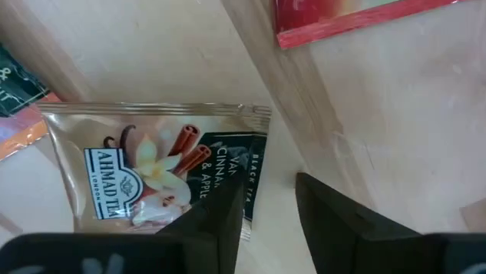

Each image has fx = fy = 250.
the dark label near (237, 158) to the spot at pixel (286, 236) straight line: 4.5 cm
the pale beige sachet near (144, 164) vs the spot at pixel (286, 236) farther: the spot at pixel (286, 236)
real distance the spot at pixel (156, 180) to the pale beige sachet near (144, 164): 0.7 cm
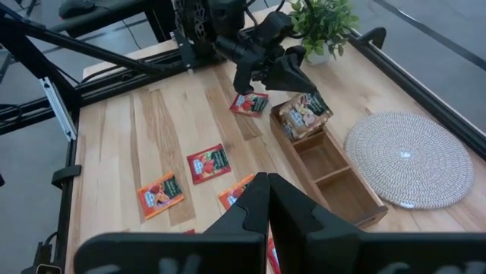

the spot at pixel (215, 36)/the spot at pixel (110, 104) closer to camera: the spot at pixel (215, 36)
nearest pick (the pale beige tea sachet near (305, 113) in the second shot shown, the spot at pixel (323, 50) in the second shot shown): the pale beige tea sachet near (305, 113) in the second shot shown
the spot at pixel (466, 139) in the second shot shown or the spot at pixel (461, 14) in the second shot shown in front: the spot at pixel (466, 139) in the second shot shown
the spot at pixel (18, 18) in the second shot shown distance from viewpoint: 46.8 cm
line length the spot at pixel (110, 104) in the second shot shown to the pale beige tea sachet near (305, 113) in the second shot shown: 49.8 cm
